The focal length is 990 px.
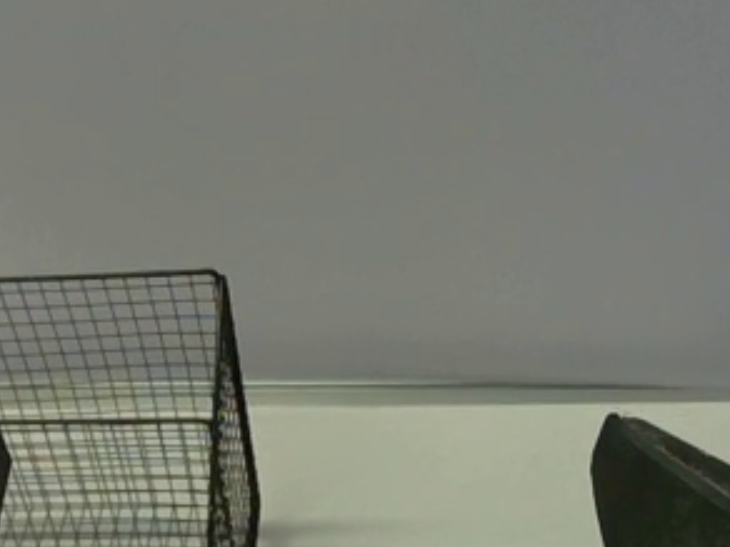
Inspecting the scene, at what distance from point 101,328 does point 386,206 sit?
0.261m

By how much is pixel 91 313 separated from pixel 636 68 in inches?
17.91

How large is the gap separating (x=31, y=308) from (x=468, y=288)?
1.170ft

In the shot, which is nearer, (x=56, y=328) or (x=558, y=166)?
(x=558, y=166)

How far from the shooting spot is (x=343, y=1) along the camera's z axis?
0.653 meters

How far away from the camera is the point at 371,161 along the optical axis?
2.370 ft

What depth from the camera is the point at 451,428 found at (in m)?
0.790

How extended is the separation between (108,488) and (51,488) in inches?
1.81

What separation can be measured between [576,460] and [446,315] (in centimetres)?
15.1

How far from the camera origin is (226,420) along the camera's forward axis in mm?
600

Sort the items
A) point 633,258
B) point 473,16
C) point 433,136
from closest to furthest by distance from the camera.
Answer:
point 473,16
point 433,136
point 633,258

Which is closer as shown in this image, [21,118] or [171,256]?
[21,118]

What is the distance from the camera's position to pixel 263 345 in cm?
82.8

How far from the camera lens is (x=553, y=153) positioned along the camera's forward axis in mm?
718

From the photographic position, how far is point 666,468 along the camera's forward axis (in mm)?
121

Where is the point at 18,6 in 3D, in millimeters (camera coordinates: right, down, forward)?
(-235, -181, 653)

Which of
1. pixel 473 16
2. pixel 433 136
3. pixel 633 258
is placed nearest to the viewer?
pixel 473 16

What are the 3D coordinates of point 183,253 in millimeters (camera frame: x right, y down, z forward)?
(-144, -16, 772)

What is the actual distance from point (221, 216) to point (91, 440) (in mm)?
216

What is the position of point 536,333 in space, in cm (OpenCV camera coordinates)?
(13.8, 4.9, 81.5)

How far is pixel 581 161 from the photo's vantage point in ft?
2.365

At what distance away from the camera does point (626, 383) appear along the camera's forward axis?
0.844m

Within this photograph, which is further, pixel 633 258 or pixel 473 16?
pixel 633 258
